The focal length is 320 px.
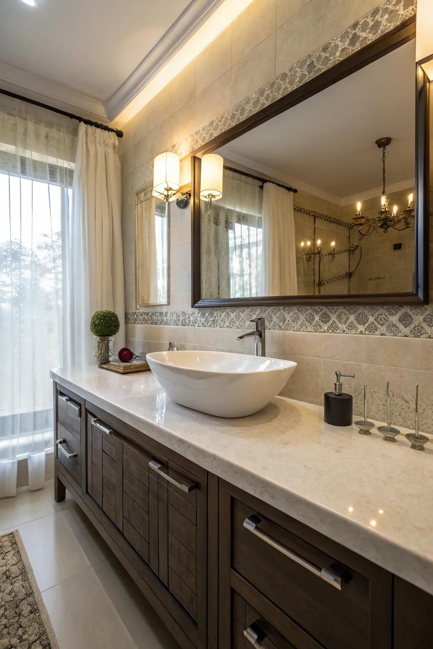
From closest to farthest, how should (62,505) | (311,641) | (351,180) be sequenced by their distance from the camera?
(311,641), (351,180), (62,505)

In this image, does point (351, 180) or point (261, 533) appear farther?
point (351, 180)

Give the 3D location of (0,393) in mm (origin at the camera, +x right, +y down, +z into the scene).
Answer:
(-1364, 433, 2045)

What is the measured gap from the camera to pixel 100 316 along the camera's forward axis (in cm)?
202

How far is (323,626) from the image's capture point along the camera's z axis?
1.89 ft

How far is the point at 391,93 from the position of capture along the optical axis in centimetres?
97

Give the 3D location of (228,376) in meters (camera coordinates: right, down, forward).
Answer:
(0.03, 0.14, 0.89)

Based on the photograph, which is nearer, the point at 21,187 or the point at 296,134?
the point at 296,134

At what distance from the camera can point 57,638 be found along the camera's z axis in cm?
114

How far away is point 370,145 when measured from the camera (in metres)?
1.02

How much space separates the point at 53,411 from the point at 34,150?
5.75 ft

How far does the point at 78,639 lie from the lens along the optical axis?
1130 millimetres

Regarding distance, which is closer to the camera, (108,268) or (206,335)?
(206,335)

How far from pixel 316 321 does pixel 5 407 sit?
1.99 meters

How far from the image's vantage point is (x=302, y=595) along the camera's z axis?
1.99ft

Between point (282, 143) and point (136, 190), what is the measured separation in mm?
1362

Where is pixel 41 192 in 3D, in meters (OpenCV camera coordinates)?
(-1.17, -0.88, 2.17)

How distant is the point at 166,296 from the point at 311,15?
1411mm

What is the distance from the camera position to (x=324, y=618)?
0.57 meters

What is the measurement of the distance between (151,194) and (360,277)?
160 cm

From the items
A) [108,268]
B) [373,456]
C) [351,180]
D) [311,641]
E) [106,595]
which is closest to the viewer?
[311,641]

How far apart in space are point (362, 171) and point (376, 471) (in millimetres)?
894

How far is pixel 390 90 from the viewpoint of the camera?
0.97 meters
